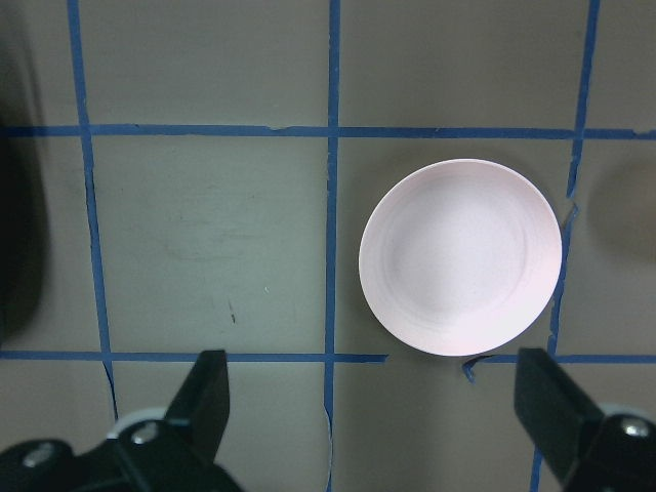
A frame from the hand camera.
How far into the scene is the spot at (25, 145), counting from the camera? Tell me briefly.
18.2 in or so.

Depth to the spot at (224, 169), please. Tell me briefly.
Depth: 18.6 in.

From this vantage point, how far off is the spot at (616, 408)? Tell me briefly.
Maybe 21.0 in.

How far is it from the spot at (224, 169) over to the spot at (503, 445)? Tell me briefly.
Estimated: 17.0 in.

Say the depth of the spot at (503, 445). Tell me briefly.
Looks like 21.4 in.

How far back from the lens is the spot at (317, 210)? Tell me briefly.
Around 18.9 in.

In the actual world, the spot at (139, 106) is how far from the spot at (317, 210)? Tell me briefly.
Looks like 7.7 in.

